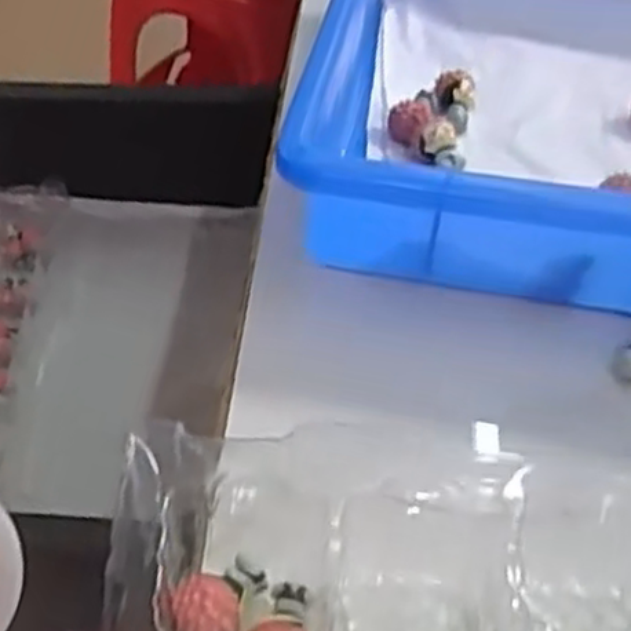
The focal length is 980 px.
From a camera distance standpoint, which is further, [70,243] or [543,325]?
[70,243]

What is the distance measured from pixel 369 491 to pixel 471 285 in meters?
0.107

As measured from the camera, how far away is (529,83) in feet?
1.574

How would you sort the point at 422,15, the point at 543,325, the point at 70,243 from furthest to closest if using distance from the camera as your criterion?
the point at 70,243 > the point at 422,15 > the point at 543,325

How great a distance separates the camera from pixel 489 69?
0.481 m

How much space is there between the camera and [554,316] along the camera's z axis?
38.5 cm

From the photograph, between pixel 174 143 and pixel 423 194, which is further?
pixel 174 143

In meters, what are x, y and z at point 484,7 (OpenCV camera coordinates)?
(0.088, -0.162, 0.521)

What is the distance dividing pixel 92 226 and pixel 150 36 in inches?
26.71

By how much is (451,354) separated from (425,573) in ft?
0.335

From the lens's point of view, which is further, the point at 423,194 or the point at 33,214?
the point at 33,214

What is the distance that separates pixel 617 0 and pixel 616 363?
23.3 centimetres

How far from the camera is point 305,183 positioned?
349mm

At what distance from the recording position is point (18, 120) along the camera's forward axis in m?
0.774

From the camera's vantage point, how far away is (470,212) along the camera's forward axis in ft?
1.130

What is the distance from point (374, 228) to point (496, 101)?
143 mm

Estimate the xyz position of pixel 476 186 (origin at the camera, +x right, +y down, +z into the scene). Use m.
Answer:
(0.054, -0.044, 0.340)

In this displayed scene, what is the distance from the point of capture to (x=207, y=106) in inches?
29.34

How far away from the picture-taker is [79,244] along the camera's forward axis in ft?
2.722

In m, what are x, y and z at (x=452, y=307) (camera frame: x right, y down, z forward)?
(0.053, -0.003, 0.390)

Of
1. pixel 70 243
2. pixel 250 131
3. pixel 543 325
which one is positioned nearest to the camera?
pixel 543 325

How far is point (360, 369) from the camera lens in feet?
1.225

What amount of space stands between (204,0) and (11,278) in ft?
2.146
